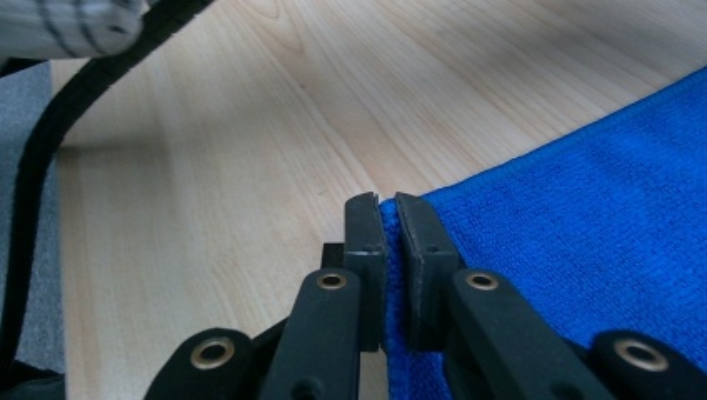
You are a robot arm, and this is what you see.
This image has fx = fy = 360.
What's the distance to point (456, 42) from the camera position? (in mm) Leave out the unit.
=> 189
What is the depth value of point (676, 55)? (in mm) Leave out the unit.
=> 170
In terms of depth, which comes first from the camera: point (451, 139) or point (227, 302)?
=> point (227, 302)
